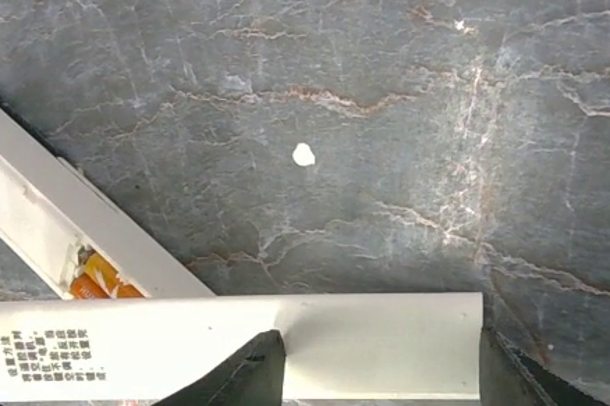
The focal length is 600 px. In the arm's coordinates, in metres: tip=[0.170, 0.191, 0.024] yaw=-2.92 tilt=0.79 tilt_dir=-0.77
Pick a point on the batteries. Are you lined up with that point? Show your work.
Batteries: pixel (99, 280)
Spot straight below the gripper: (381, 342)
Error right in the image ~ -0.095 m
Error up in the image ~ 0.006 m
Image right, in the arm's axes = (cos(yaw), sin(yaw)) = (cos(-2.92), sin(-2.92)) = (-0.976, -0.220)
Image up, in the arm's axes = (-sin(yaw), cos(yaw)) = (0.220, -0.976)
Move = error right * image right + error up * image up = -0.095 * (-0.976, -0.220) + 0.006 * (0.220, -0.976) = (0.094, 0.015) m
Target = tip + move = (0.170, 0.191) + (0.094, 0.015) = (0.264, 0.206) m
Distance to move = sqrt(0.094**2 + 0.015**2) = 0.095 m
Lined up (within 0.02 m)? 0.095 >= 0.02, so no
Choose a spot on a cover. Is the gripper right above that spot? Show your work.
Cover: pixel (146, 344)
Spot straight below the gripper: (381, 342)
Error right in the image ~ -0.057 m
Error up in the image ~ -0.004 m
Image right, in the arm's axes = (cos(yaw), sin(yaw)) = (cos(-2.92), sin(-2.92)) = (-0.976, -0.220)
Image up, in the arm's axes = (-sin(yaw), cos(yaw)) = (0.220, -0.976)
Move = error right * image right + error up * image up = -0.057 * (-0.976, -0.220) + (-0.004) * (0.220, -0.976) = (0.055, 0.016) m
Target = tip + move = (0.170, 0.191) + (0.055, 0.016) = (0.225, 0.207) m
Distance to move = sqrt(0.055**2 + 0.016**2) = 0.057 m
Lined up (within 0.02 m)? 0.057 >= 0.02, so no
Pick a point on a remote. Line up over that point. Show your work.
Remote: pixel (35, 196)
Spot straight below the gripper: (381, 342)
Error right in the image ~ -0.122 m
Error up in the image ~ 0.031 m
Image right, in the arm's axes = (cos(yaw), sin(yaw)) = (cos(-2.92), sin(-2.92)) = (-0.976, -0.220)
Image up, in the arm's axes = (-sin(yaw), cos(yaw)) = (0.220, -0.976)
Move = error right * image right + error up * image up = -0.122 * (-0.976, -0.220) + 0.031 * (0.220, -0.976) = (0.126, -0.003) m
Target = tip + move = (0.170, 0.191) + (0.126, -0.003) = (0.296, 0.188) m
Distance to move = sqrt(0.126**2 + (-0.003)**2) = 0.126 m
Lined up already (within 0.02 m)? 0.126 >= 0.02, so no
